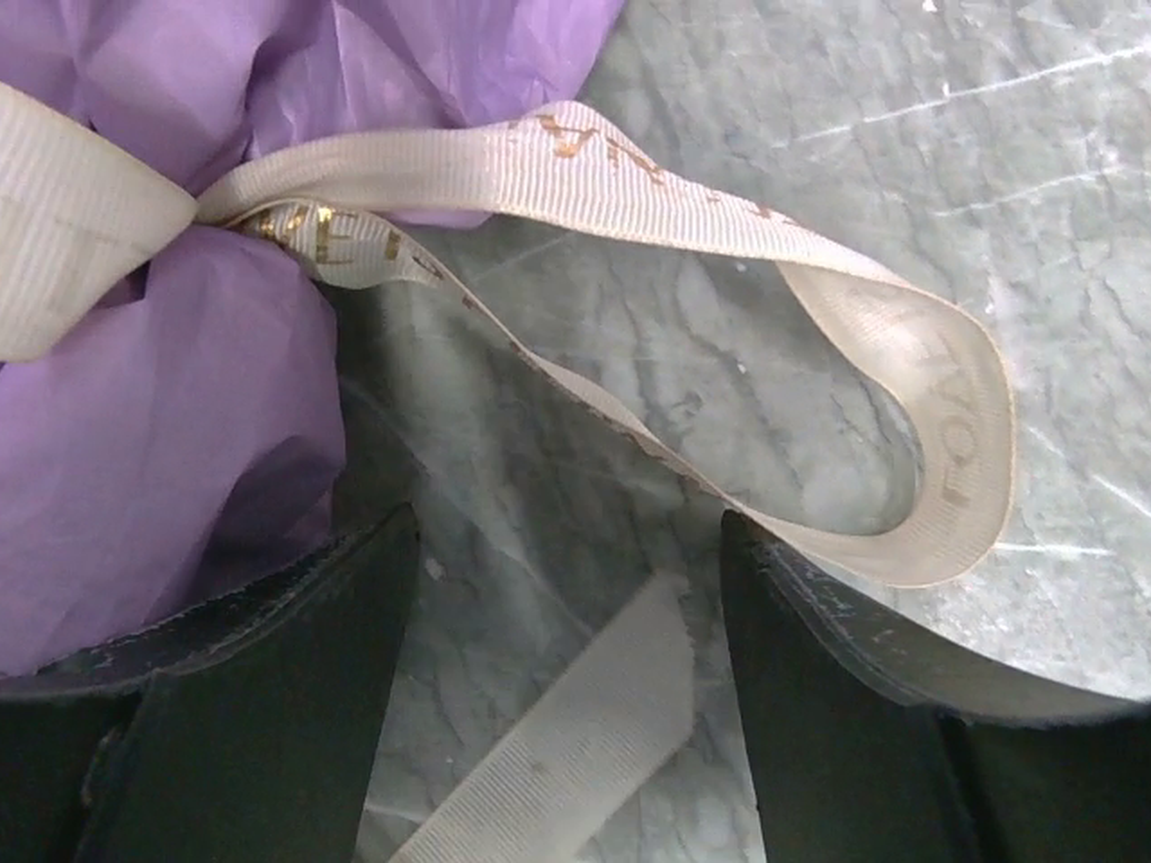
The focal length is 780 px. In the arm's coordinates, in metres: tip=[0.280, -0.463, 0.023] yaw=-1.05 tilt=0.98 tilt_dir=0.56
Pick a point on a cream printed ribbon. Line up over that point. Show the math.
Cream printed ribbon: pixel (2, 214)
Spot straight below the gripper: (568, 526)
Offset right in the picture ≈ -0.058 m
Offset up in the picture ≈ 0.037 m
Picture right, in the arm's axes = (cos(yaw), sin(yaw)) = (cos(-1.05), sin(-1.05)) = (0.498, -0.867)
Picture up, in the arm's axes = (-sin(yaw), cos(yaw)) = (0.867, 0.498)
Move = offset right * picture right + offset up * picture up = -0.058 * (0.498, -0.867) + 0.037 * (0.867, 0.498) = (0.003, 0.069) m
Target = tip + move = (0.280, -0.463) + (0.003, 0.069) = (0.283, -0.394) m
Length of the move = sqrt(0.003^2 + 0.069^2) = 0.069 m
Lined up already (within 0.02 m)? 0.069 >= 0.02, so no
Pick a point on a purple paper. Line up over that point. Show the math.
Purple paper: pixel (76, 486)
Spot straight below the gripper: (568, 526)
Offset right in the picture ≈ -0.059 m
Offset up in the picture ≈ 0.006 m
Picture right, in the arm's axes = (cos(yaw), sin(yaw)) = (cos(-1.05), sin(-1.05)) = (0.498, -0.867)
Picture up, in the arm's axes = (-sin(yaw), cos(yaw)) = (0.867, 0.498)
Move = offset right * picture right + offset up * picture up = -0.059 * (0.498, -0.867) + 0.006 * (0.867, 0.498) = (-0.024, 0.054) m
Target = tip + move = (0.280, -0.463) + (-0.024, 0.054) = (0.256, -0.409) m
Length of the move = sqrt((-0.024)^2 + 0.054^2) = 0.059 m
Lined up already (within 0.02 m)? 0.059 >= 0.02, so no
